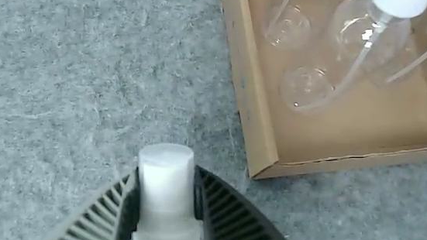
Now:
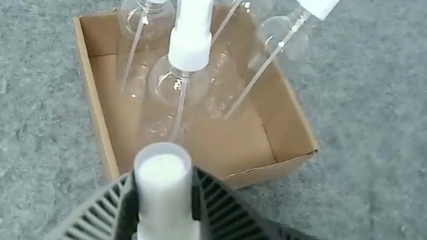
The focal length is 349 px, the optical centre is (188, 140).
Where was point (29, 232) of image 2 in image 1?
hidden
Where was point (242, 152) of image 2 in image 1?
[401, 123]
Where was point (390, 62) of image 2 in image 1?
out of view
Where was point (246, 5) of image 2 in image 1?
out of view
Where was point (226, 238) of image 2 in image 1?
on the gripper
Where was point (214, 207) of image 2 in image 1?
on the gripper
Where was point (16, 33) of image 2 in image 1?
out of view
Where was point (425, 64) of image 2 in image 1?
out of view
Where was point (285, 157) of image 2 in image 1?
out of view
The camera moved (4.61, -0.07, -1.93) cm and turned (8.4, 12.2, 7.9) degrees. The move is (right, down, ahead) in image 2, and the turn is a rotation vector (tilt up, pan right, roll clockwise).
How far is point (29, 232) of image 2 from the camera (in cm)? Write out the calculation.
Same point in image 1: hidden, so can't triangulate
Depth: about 23.0 cm
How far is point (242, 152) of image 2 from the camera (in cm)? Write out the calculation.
Same point in image 1: (401, 123)
Lens distortion: small
With the camera's turn undone = (401, 123) rotated by (-8.4, -12.2, -7.9) degrees = (309, 152)
Disparity in x = 309 - 242 = 67 px
Pixels from centre = 309 - 188 = 121 px
Depth = (focal length * move right - pixels from centre * move ahead) / disparity = (349 * 4.61 - 121 * (-1.93)) / 67 = (1608.89 - (-233.53)) / 67 = 1842.42 / 67 = 27.5 cm
